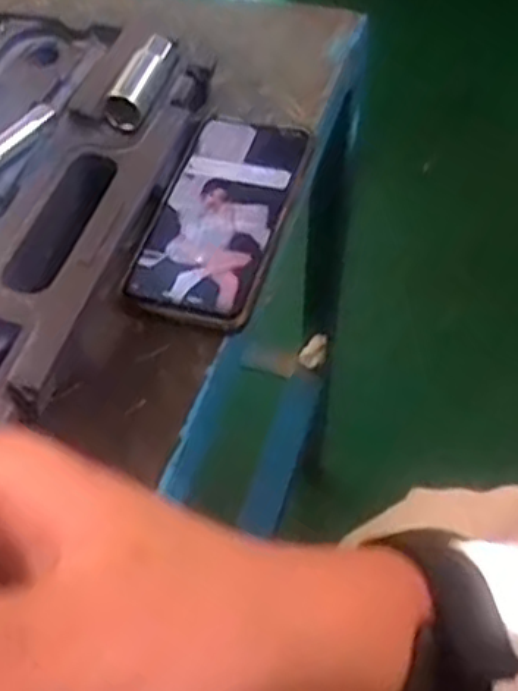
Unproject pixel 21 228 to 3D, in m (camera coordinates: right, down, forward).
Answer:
(-0.132, -0.065, 0.487)

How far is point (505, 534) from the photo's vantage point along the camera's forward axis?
33.7 cm

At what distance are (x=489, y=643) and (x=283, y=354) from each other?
0.722 metres

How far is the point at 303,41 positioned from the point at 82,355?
0.290 metres

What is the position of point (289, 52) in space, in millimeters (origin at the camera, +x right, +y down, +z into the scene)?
(21, -203, 619)

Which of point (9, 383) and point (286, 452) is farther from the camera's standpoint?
point (286, 452)

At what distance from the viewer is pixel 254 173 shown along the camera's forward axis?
0.546 meters

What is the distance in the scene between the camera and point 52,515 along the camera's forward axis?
20.9 cm

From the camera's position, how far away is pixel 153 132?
538mm

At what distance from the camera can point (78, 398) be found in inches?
18.37

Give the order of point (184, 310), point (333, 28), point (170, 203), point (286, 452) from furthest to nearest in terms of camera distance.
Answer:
point (286, 452) > point (333, 28) > point (170, 203) > point (184, 310)

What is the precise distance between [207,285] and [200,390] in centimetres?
6.2

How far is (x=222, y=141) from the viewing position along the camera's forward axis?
1.842 feet

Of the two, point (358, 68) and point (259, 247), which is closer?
point (259, 247)

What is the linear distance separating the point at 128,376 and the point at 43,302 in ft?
0.196

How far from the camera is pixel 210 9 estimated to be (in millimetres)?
628

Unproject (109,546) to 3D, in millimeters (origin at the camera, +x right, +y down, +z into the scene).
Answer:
(-34, 46, 205)

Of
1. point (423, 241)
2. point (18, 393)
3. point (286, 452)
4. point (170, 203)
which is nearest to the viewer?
point (18, 393)

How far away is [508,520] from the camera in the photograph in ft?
1.102

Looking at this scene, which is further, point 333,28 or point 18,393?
point 333,28

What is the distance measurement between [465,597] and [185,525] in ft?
0.288

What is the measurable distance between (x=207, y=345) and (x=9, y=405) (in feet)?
0.382

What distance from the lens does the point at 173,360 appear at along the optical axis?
48.8 centimetres
